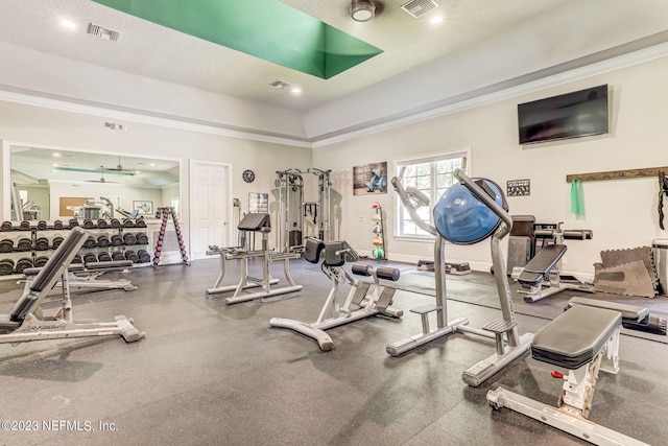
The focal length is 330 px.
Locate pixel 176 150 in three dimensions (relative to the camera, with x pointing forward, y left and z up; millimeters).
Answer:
(7488, 3558, 1631)

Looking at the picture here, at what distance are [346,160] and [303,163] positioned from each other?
150cm

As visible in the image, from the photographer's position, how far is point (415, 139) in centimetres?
722

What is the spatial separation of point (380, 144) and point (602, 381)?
6.52 m

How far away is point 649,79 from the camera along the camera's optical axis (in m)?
4.44

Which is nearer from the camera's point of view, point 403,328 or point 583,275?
point 403,328

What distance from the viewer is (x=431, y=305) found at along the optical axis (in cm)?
278

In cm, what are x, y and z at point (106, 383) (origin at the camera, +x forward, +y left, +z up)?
(221, 152, -107)

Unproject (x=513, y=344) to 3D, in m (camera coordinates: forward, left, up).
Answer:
(2.52, -1.36, -0.92)

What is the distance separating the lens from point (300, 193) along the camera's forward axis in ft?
30.6

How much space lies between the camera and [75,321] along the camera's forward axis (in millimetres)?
3121

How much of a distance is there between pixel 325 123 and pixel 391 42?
11.7 feet

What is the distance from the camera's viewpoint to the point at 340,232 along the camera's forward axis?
29.6 ft

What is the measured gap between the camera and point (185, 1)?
4.69 metres

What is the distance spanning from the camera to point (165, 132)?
7348mm

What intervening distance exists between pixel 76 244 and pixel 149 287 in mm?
2614

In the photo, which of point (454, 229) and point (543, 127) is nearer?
point (454, 229)

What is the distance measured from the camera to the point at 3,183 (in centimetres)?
574

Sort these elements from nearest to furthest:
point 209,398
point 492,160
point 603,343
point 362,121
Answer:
point 603,343 < point 209,398 < point 492,160 < point 362,121

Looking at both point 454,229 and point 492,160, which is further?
point 492,160

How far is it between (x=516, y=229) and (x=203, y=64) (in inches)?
240

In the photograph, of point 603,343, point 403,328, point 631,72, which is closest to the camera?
point 603,343

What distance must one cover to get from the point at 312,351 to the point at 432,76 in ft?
17.4
